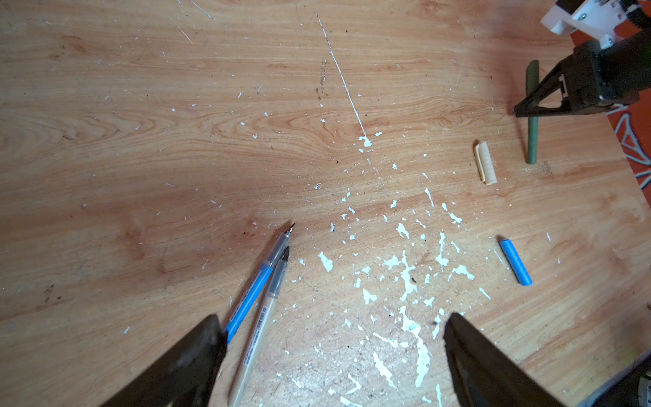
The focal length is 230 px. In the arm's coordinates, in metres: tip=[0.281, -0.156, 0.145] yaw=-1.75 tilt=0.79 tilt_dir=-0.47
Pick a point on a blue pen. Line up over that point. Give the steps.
Blue pen: pixel (238, 314)
Spot straight below the gripper: (289, 294)
Error right in the picture ≈ -0.043 m
Error up in the picture ≈ -0.013 m
Picture right, in the arm's axes = (cos(yaw), sin(yaw)) = (cos(-1.75), sin(-1.75)) = (-0.178, -0.984)
Picture up, in the arm's axes = (-sin(yaw), cos(yaw)) = (0.984, -0.178)
Move = error right × picture right + error up × picture up = -0.043 × (-0.178, -0.984) + (-0.013) × (0.984, -0.178) = (-0.005, 0.045) m
Goal = tip + move = (0.281, -0.156) + (-0.005, 0.045) = (0.276, -0.111) m
Distance to move = √((-0.005)² + 0.045²) = 0.045 m
Lined up before moving (within 0.02 m)? 0.045 ≥ 0.02, so no
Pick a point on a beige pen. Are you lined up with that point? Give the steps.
Beige pen: pixel (245, 366)
Spot straight below the gripper: (289, 294)
Error right in the picture ≈ -0.035 m
Error up in the picture ≈ -0.050 m
Picture right, in the arm's axes = (cos(yaw), sin(yaw)) = (cos(-1.75), sin(-1.75)) = (-0.178, -0.984)
Picture up, in the arm's axes = (-sin(yaw), cos(yaw)) = (0.984, -0.178)
Move = error right × picture right + error up × picture up = -0.035 × (-0.178, -0.984) + (-0.050) × (0.984, -0.178) = (-0.043, 0.043) m
Goal = tip + move = (0.281, -0.156) + (-0.043, 0.043) = (0.238, -0.113) m
Distance to move = √((-0.043)² + 0.043²) = 0.061 m
Lined up (within 0.02 m)? 0.061 ≥ 0.02, so no
